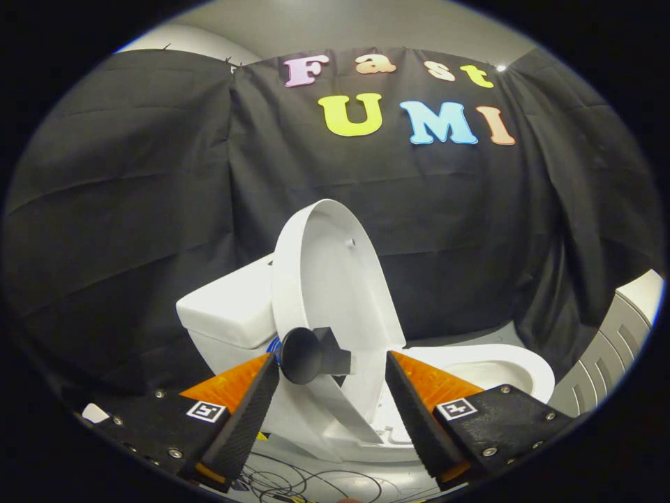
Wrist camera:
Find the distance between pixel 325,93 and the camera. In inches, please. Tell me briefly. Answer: Roughly 37.8 inches from the viewpoint.
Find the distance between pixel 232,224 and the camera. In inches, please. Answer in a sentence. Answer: Pixel 232,224 sits about 37.4 inches away.
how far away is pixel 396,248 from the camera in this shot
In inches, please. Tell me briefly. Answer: Roughly 39.8 inches.
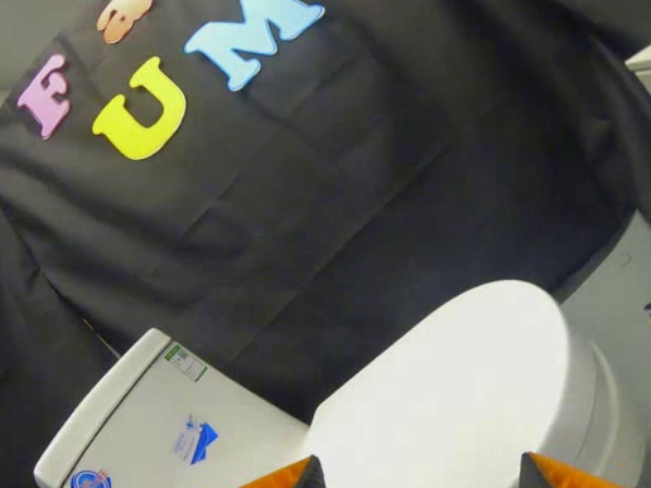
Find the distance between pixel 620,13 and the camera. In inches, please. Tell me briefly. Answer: Roughly 22.1 inches from the viewpoint.
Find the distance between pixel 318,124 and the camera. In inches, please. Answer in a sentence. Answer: Pixel 318,124 sits about 42.8 inches away.
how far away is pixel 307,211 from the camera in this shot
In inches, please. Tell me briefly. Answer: Roughly 43.6 inches.
